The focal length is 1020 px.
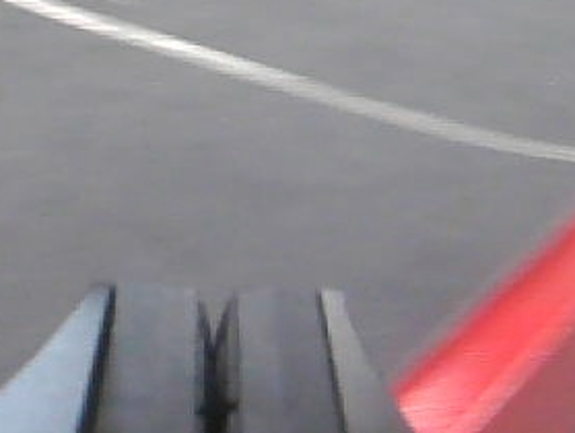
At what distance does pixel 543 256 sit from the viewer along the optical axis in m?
0.469

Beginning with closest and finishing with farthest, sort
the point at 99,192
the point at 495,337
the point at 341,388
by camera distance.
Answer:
1. the point at 341,388
2. the point at 495,337
3. the point at 99,192

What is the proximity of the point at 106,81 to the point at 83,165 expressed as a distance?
13.0 centimetres

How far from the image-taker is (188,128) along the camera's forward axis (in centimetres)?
57.0

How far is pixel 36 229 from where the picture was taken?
459 millimetres

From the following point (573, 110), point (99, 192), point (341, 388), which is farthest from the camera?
point (573, 110)

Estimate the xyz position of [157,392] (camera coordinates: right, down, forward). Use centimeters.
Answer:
(-1.3, 1.8, 10.6)

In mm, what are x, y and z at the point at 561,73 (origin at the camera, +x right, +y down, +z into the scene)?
(193, -102, 737)

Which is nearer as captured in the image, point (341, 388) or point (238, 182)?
point (341, 388)

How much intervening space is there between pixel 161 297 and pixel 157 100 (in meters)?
0.493

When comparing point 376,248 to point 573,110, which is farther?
point 573,110

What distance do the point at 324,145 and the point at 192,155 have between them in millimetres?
83

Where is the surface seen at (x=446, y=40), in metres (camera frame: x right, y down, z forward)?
(0.124, -0.139, 0.803)

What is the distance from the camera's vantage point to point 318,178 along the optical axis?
539 millimetres

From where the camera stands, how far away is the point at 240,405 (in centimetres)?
10.4

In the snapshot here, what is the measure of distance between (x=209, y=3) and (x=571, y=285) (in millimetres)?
466

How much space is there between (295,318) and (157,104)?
0.497 metres

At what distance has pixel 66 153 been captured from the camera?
52.4cm

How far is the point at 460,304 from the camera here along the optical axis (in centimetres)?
42.9

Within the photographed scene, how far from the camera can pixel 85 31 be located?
0.725m

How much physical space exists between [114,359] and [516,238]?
0.394 meters

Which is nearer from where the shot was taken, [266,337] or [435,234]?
[266,337]

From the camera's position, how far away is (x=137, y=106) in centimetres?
59.9
